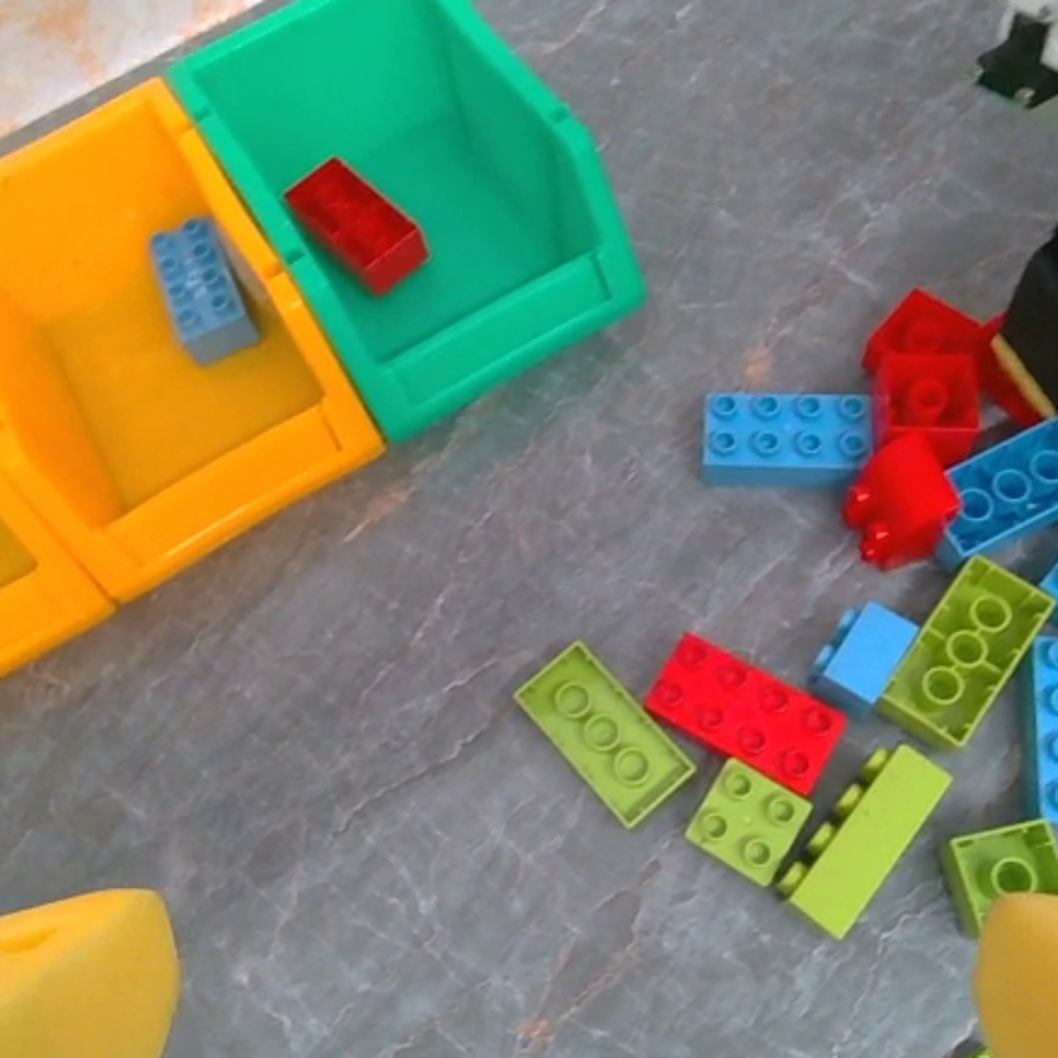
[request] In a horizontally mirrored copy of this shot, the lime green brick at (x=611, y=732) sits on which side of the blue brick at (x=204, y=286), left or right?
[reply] left
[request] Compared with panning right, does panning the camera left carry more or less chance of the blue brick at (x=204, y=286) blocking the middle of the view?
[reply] more
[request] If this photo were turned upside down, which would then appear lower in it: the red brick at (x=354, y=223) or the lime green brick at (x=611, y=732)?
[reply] the red brick
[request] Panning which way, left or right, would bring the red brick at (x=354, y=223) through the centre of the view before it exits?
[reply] left
